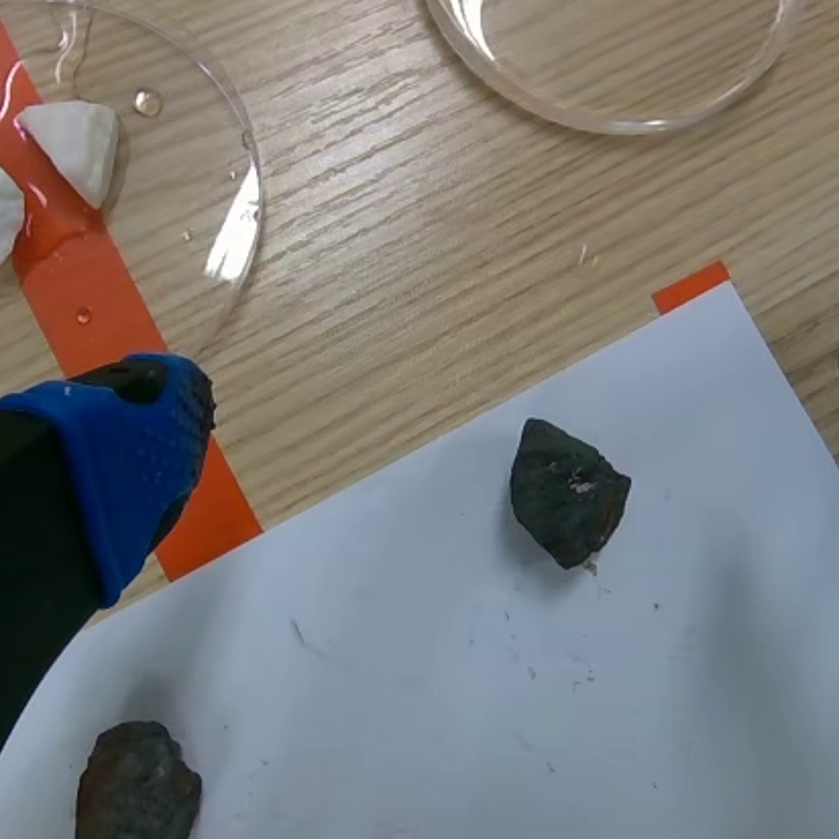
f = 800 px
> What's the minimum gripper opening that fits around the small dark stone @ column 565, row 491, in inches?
0.9 inches
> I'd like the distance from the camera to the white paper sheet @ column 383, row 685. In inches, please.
6.1 inches
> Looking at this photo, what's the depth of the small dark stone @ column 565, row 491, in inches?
5.8 inches
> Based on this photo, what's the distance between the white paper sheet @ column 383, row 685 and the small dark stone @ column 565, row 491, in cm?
5.2 centimeters
